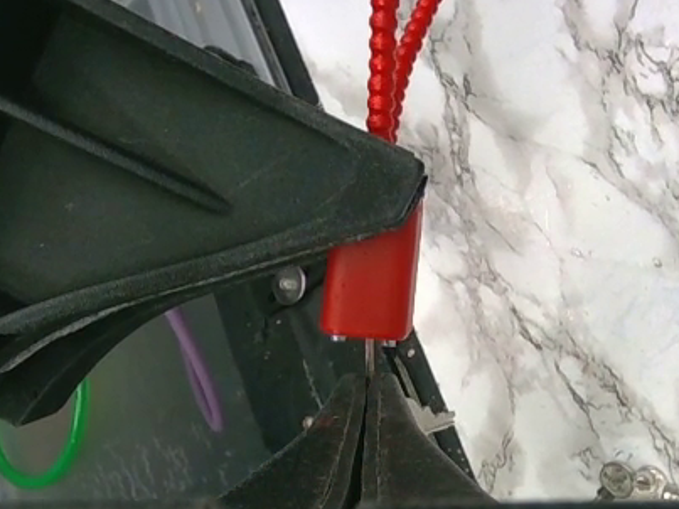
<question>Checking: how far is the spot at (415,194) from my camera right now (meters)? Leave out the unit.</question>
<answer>0.123</answer>
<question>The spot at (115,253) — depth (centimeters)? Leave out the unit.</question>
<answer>12.7</answer>
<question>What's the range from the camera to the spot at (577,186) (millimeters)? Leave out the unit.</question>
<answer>369</answer>
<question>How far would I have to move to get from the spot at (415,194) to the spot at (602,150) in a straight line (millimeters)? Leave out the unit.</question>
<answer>278</answer>
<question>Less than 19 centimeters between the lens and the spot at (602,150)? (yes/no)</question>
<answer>No</answer>
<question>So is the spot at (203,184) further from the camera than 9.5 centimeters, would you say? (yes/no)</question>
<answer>Yes</answer>
